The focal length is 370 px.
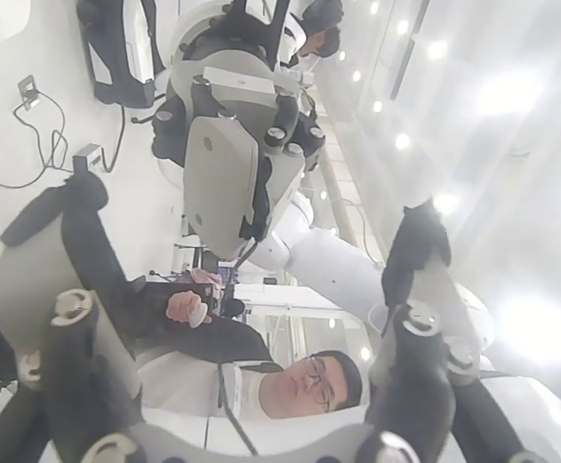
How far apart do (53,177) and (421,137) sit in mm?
5251

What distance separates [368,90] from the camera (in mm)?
6534

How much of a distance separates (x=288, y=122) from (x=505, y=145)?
17.677ft

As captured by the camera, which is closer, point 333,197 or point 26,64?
point 26,64

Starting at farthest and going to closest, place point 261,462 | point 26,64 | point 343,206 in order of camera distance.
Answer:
point 343,206 > point 26,64 > point 261,462

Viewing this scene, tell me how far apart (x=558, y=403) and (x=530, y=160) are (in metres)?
4.964

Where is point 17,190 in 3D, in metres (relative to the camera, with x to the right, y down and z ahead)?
(-1.116, -0.180, 1.490)

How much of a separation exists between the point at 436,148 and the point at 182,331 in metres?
5.275

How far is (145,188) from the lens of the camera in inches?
134.07

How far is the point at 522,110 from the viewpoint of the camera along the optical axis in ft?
14.756

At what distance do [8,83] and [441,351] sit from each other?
5.950 ft

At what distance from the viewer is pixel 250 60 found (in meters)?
0.211

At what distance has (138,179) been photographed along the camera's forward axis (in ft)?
10.467

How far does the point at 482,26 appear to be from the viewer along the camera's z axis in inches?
188.11

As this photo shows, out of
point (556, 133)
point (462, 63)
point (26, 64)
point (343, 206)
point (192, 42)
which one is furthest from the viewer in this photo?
point (343, 206)

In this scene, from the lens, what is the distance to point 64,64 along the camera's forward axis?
1769 mm

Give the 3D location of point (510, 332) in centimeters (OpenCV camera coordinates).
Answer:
(285.5, 123.7, 485.8)

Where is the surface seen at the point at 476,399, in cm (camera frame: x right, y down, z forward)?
(4.3, 3.7, 8.6)

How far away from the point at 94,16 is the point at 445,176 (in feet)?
16.023

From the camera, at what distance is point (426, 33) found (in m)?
5.496

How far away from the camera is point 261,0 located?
8.82 inches

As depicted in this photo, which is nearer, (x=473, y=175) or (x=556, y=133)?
(x=556, y=133)

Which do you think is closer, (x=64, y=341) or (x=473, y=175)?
(x=64, y=341)
